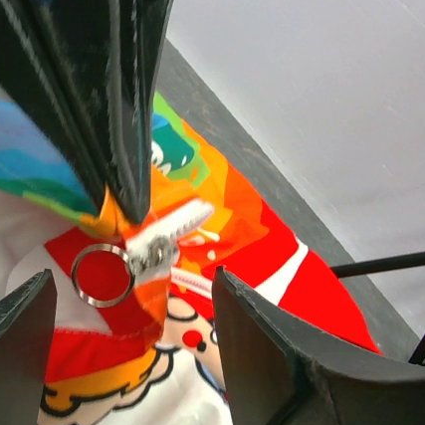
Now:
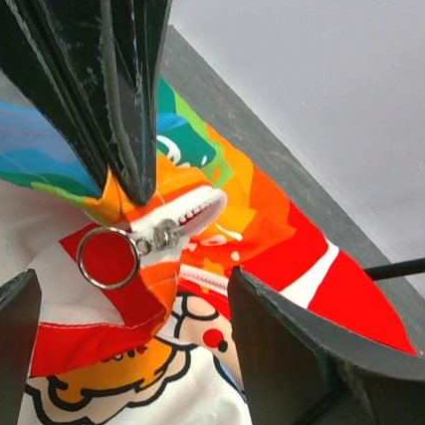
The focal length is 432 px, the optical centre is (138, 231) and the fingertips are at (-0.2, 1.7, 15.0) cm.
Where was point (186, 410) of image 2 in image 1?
[169, 412]
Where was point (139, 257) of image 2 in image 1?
[134, 276]
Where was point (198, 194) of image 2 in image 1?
[190, 209]
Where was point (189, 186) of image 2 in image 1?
[181, 201]
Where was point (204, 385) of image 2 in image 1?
[186, 387]
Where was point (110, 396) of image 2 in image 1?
[98, 401]
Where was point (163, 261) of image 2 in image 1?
[156, 278]
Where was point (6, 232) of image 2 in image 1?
out of view
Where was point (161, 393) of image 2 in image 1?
[145, 396]
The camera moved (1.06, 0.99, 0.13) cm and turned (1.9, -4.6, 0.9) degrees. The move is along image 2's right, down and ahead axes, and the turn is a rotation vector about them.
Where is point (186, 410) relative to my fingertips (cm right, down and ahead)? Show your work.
In image 1: (169, 412)
Lens distortion: small
With the camera's turn undone = (169, 412) rotated by (-1.9, 4.6, -0.9) degrees = (208, 430)
Parallax in x = 208 - 186 = 22 px
Pixels from centre = 208 - 138 = 70 px
Depth = (focal length × move right - pixels from centre × move ahead) / parallax = (432 × 1.06 - 70 × 0.13) / 22 = (457.92 - 9.1) / 22 = 448.82 / 22 = 20.4 cm
Right of the camera = (x - centre x) × depth / focal length = (186 - 138) × 20.4 / 432 = 2.3 cm
Down from the camera = (y - centre y) × depth / focal length = (410 - 231) × 20.4 / 432 = 8.5 cm
Offset = (right, down, depth) - fingertips = (2.3, 8.5, 20.4) - (-0.2, 1.7, 15.0) = (2.5, 6.8, 5.4) cm
Would the fingertips close on that exact spot? no
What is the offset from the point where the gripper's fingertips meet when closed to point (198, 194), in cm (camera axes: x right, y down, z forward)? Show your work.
In image 1: (190, 209)
Lens distortion: small
With the camera's turn undone = (190, 209) rotated by (-1.9, 4.6, -0.9) degrees = (225, 222)
Parallax in y = 222 - 194 = 28 px
Pixels from centre = 222 - 231 = -9 px
Depth = (focal length × move down - pixels from centre × move ahead) / parallax = (432 × 0.99 - (-9) × 0.13) / 28 = (427.68 - (-1.17)) / 28 = 428.85 / 28 = 15.3 cm
Right of the camera = (x - centre x) × depth / focal length = (198 - 138) × 15.3 / 432 = 2.1 cm
Down from the camera = (y - centre y) × depth / focal length = (194 - 231) × 15.3 / 432 = -1.3 cm
Offset = (right, down, depth) - fingertips = (2.1, -1.3, 15.3) - (-0.2, 1.7, 15.0) = (2.3, -3.0, 0.3) cm
Would the fingertips close on that exact spot? no
